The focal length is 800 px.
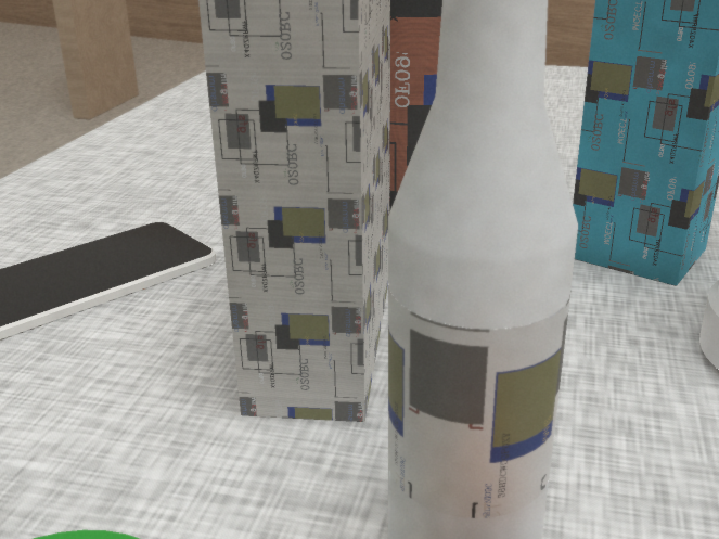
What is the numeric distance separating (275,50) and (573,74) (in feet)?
2.59

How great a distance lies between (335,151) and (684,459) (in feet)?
0.68

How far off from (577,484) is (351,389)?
109 millimetres

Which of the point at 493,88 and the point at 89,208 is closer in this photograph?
the point at 493,88

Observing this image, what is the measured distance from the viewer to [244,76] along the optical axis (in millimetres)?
317

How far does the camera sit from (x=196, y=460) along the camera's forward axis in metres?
0.36

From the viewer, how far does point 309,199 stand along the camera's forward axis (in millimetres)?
337

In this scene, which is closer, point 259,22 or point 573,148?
point 259,22

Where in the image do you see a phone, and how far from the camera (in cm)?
[68, 282], 50.5 cm

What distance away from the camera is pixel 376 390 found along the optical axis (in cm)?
41.0

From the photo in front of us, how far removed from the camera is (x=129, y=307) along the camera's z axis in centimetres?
49.2

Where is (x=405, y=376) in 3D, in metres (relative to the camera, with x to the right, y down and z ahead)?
(0.015, 0.035, 0.264)

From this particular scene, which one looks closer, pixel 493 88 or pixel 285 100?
pixel 493 88

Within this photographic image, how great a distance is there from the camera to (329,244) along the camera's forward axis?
34.6 cm

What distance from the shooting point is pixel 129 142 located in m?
0.79

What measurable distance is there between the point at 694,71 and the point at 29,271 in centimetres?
42.1

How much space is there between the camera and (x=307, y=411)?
0.39 metres

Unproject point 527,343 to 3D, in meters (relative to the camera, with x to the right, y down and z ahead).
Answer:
(0.051, 0.023, 0.245)
